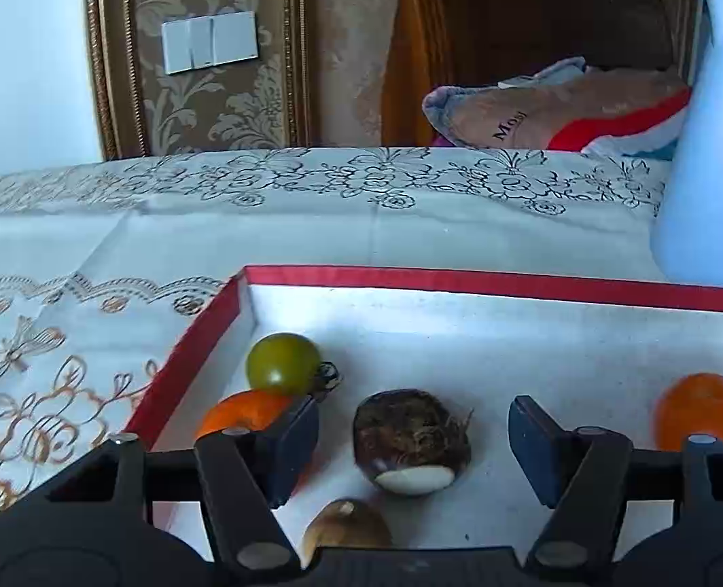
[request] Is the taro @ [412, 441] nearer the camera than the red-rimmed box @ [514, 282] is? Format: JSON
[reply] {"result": true}
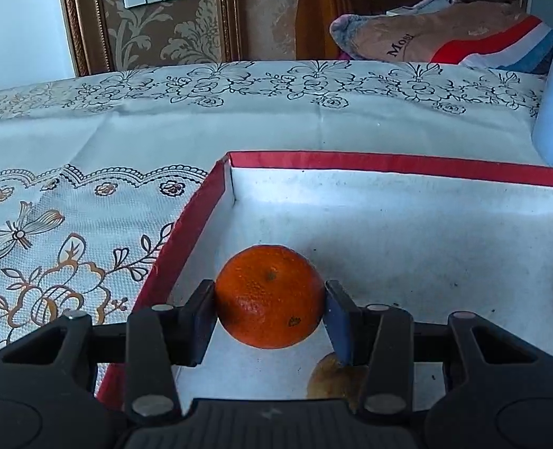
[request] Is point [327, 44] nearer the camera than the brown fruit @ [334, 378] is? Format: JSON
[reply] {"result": false}
